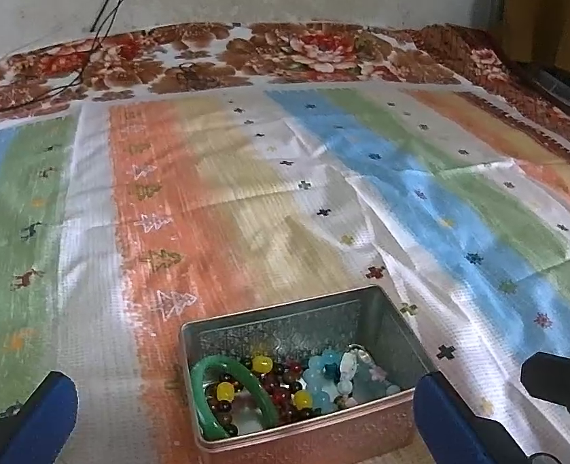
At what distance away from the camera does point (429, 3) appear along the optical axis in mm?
1203

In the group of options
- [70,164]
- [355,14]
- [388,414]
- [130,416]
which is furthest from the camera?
[355,14]

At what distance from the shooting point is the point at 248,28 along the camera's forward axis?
1.044 m

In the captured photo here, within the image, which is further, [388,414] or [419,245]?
[419,245]

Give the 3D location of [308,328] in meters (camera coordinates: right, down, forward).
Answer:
(0.017, 0.066, 0.283)

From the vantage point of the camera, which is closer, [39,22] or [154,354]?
[154,354]

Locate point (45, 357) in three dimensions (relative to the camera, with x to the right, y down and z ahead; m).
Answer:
(-0.188, 0.098, 0.281)

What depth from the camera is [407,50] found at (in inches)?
43.45

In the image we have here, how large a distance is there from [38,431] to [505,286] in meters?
0.429

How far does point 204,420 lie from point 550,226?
51.9cm

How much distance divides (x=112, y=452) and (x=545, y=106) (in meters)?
1.224

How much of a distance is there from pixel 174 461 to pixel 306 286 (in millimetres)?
201

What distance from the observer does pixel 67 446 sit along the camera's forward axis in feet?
0.726

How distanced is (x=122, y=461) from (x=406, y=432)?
0.182m

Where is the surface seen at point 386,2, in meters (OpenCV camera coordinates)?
(0.339, -0.734, 1.168)

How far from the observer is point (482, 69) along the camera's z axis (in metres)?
1.098

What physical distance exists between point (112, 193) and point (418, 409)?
18.59 inches

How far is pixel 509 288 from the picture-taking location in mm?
392

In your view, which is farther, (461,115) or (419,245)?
(461,115)

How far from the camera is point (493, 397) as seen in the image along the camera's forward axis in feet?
0.877

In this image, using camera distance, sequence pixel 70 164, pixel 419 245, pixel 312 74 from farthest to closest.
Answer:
pixel 312 74 → pixel 70 164 → pixel 419 245

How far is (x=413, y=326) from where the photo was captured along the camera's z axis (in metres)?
0.332

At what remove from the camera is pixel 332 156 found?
594 mm
